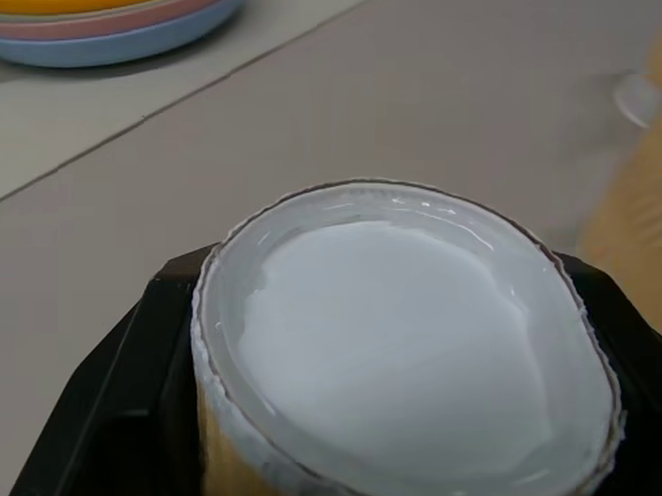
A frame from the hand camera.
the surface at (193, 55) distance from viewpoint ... 313mm.
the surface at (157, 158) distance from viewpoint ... 240mm.
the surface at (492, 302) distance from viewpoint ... 69mm.
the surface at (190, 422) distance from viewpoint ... 62mm.
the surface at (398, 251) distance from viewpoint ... 73mm.
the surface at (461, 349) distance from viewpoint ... 64mm.
